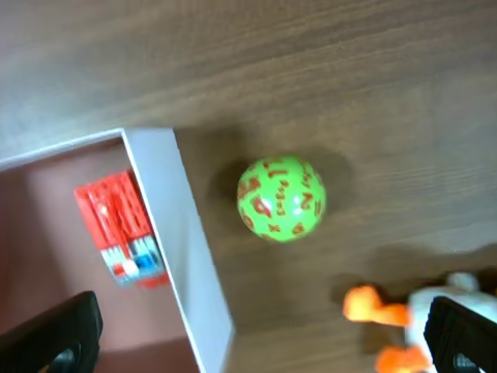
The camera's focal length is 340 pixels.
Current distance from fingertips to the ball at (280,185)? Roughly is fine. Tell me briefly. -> roughly 14 centimeters
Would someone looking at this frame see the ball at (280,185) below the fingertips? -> no
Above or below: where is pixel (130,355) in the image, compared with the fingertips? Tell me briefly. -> In the image, pixel (130,355) is below the fingertips.
